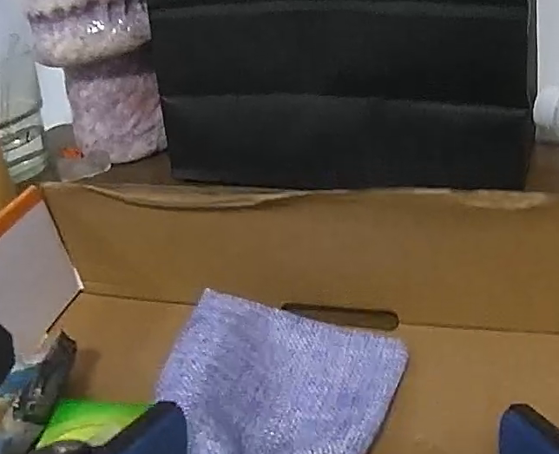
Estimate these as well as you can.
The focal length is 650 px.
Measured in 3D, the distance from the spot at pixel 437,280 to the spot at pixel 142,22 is 31 cm.
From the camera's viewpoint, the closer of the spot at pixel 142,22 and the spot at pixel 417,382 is the spot at pixel 417,382.
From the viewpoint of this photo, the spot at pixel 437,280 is 28 cm away.
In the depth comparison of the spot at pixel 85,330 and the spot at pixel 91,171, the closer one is the spot at pixel 85,330.
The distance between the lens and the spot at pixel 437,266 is 28 cm.
